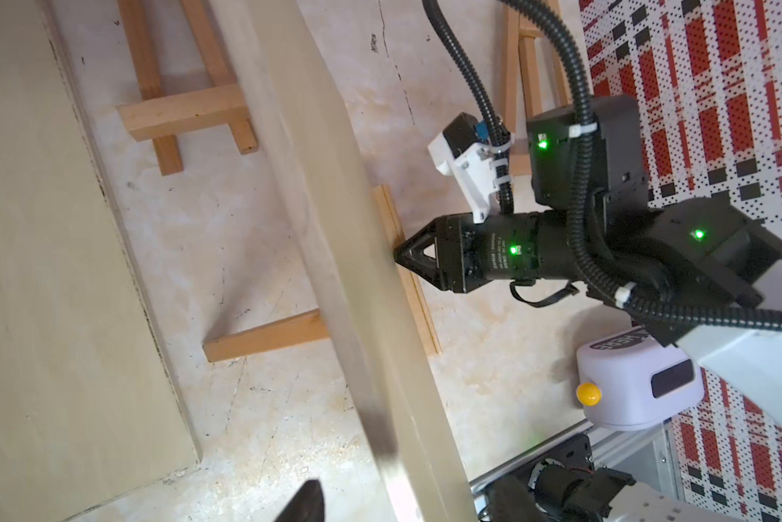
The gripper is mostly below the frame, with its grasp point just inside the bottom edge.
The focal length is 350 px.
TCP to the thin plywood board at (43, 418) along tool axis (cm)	16.7
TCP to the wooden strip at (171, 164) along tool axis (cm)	30.1
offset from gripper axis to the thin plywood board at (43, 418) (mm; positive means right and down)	(-317, 134)
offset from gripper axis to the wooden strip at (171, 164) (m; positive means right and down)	(-0.231, -0.045)
